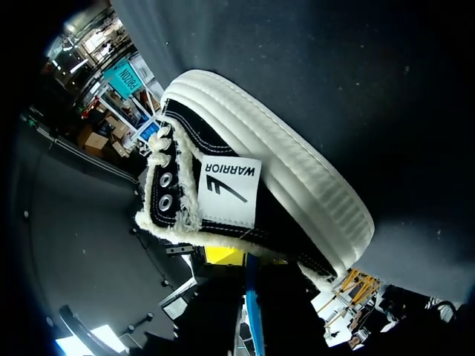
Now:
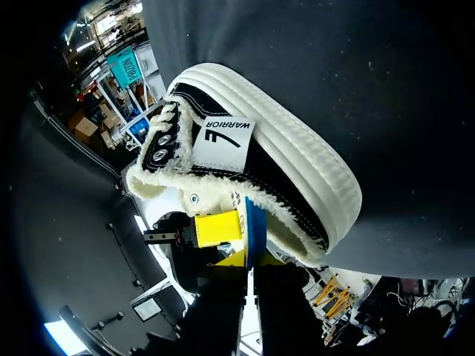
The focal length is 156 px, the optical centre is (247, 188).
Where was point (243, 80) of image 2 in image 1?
[241, 93]
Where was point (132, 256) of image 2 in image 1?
[158, 257]
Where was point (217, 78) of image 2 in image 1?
[210, 93]
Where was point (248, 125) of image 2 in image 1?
[253, 171]
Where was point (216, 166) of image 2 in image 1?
[226, 221]
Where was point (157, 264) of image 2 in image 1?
[184, 263]
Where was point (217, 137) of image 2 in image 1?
[220, 188]
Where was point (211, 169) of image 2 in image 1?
[222, 225]
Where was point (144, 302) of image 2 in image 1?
[173, 301]
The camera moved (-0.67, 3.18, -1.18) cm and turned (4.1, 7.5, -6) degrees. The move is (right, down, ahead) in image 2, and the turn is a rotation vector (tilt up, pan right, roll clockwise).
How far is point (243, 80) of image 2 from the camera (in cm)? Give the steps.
Match in image 1: (241, 93)
Lens distortion: too large to triangulate
Depth ~ 10.4 cm
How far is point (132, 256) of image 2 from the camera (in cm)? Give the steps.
Match in image 1: (158, 257)
Lens distortion: too large to triangulate
Depth ~ 212.8 cm
